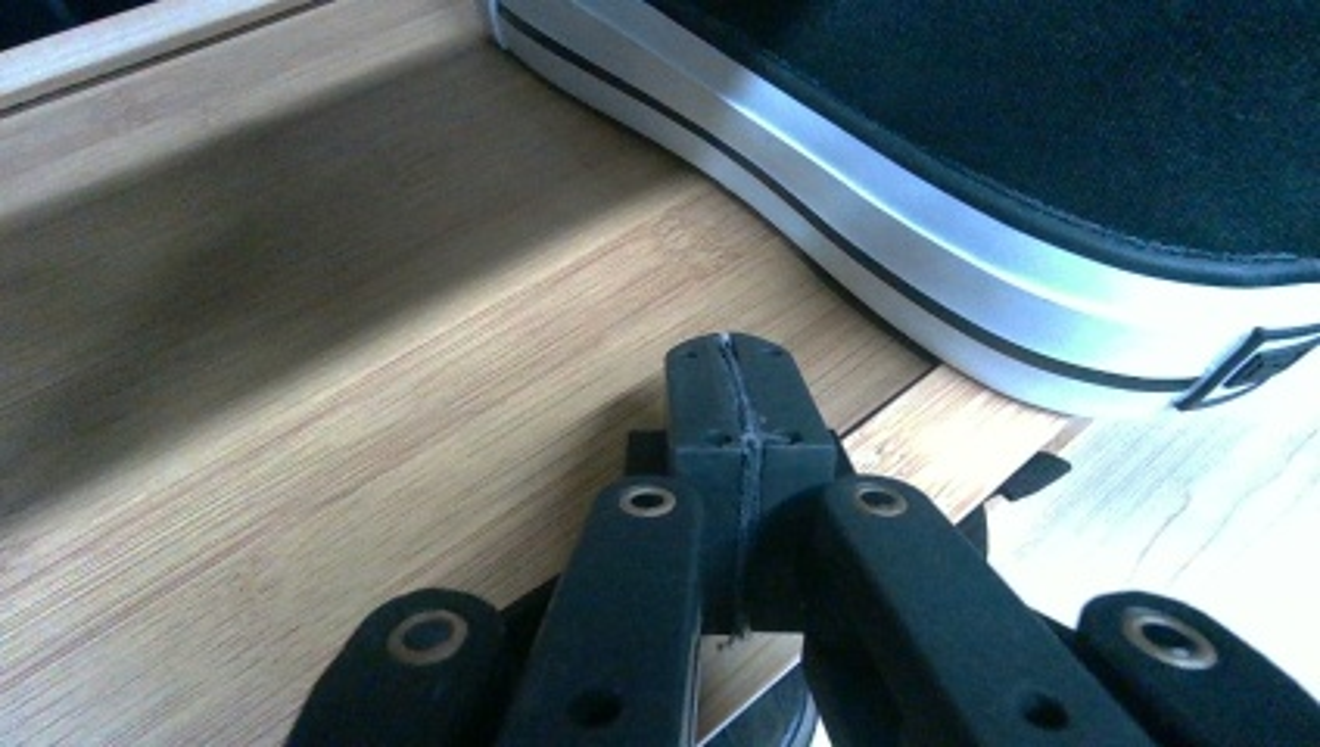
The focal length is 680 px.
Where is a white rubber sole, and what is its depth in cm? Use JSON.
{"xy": [1094, 337], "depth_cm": 9.8}
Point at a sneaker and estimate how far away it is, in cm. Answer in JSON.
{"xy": [1032, 163], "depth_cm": 9.7}
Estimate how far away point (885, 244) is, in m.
0.113
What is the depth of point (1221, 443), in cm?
31.2
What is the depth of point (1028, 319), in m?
0.101
